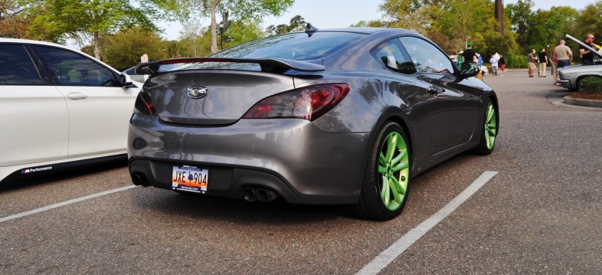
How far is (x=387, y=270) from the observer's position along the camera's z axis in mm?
3112

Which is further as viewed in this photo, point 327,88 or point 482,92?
point 482,92

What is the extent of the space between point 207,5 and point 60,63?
43533 millimetres

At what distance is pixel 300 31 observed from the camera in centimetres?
489

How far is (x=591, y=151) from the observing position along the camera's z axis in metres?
6.60

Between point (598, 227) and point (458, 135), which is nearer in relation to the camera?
point (598, 227)

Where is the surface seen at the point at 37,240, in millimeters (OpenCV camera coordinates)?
(-1773, 690, 3813)

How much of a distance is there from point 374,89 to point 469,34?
224ft

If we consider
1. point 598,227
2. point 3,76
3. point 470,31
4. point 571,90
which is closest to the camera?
point 598,227

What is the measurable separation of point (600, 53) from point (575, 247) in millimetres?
14950

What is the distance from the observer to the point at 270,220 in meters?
4.12

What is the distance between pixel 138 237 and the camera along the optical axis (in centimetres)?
380

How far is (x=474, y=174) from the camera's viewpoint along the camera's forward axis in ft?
18.2

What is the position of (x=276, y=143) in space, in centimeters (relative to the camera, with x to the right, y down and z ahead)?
(-15, 4, 341)

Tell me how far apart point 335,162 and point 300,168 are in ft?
0.80

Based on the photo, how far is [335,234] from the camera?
12.3 feet

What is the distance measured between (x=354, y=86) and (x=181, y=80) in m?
1.16

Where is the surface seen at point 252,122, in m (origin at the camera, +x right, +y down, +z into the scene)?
(-0.30, -0.09, 3.50)

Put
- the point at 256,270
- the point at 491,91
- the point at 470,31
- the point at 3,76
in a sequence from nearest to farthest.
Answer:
the point at 256,270
the point at 3,76
the point at 491,91
the point at 470,31

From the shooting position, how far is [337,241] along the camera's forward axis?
3.61 metres

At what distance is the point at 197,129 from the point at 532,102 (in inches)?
504

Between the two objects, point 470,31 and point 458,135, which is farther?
point 470,31

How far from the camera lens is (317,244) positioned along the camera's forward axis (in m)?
3.57
